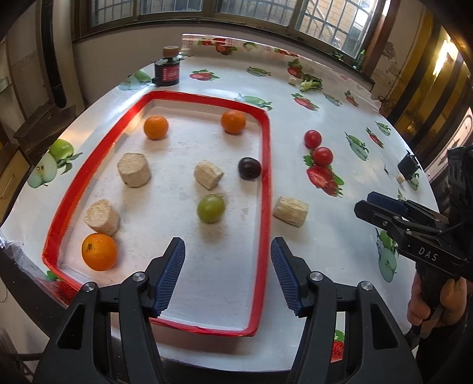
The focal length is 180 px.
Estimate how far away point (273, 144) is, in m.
0.270
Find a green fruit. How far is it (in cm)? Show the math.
Location: (210, 208)
Edge pixels: (210, 194), (212, 223)
Span in the image = √((212 − 210)² + (223 − 194)²) = 29 px
Real span ≈ 2.8 cm
Distance from the camera = focal length × real span / span in the image = 180 × 2.8 / 29 = 17.4 cm
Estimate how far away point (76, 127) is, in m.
0.206
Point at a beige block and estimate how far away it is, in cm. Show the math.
Location: (290, 210)
Edge pixels: (286, 222), (295, 198)
Span in the image = √((295 − 286)² + (222 − 198)²) = 26 px
Real span ≈ 2.8 cm
Distance from the camera = focal length × real span / span in the image = 180 × 2.8 / 26 = 19.4 cm
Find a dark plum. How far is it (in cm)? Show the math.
Location: (249, 167)
Edge pixels: (237, 168), (261, 168)
Span in the image = 261 − 237 = 24 px
Real span ≈ 2.8 cm
Distance from the camera = focal length × real span / span in the image = 180 × 2.8 / 24 = 21.0 cm
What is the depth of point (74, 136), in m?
0.202
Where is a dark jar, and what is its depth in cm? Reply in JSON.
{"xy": [167, 69], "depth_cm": 30.5}
